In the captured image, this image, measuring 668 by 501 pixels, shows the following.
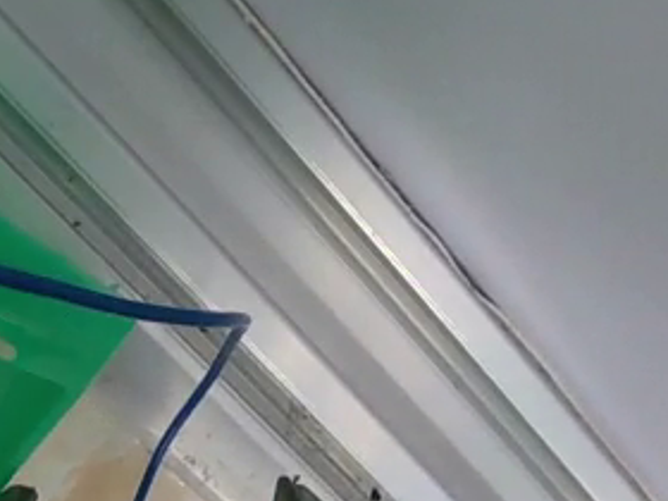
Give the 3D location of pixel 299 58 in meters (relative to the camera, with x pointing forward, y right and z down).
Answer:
(0.207, -0.008, -0.040)

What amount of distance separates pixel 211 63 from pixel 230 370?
0.209ft

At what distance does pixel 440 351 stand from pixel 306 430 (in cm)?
5.1

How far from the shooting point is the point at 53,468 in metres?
0.164

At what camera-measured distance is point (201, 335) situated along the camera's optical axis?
0.175 m

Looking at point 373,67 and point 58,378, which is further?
point 373,67

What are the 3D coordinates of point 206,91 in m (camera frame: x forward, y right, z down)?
(0.195, -0.026, -0.032)

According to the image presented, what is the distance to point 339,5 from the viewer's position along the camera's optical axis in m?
0.198

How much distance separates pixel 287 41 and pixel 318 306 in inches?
2.24

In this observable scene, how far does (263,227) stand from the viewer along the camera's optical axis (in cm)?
20.3

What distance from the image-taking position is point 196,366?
0.566 feet

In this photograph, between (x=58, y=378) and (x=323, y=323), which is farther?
(x=323, y=323)

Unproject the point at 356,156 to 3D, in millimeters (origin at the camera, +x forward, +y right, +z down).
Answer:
(213, 4, -20)

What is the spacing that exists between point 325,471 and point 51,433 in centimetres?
5.9

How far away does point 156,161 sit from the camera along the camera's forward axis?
18.5cm

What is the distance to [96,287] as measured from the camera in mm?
173

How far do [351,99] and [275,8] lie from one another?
0.025 metres

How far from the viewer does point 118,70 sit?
0.184 meters

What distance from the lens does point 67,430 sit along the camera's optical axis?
16.5 centimetres

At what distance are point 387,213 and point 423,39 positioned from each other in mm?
40
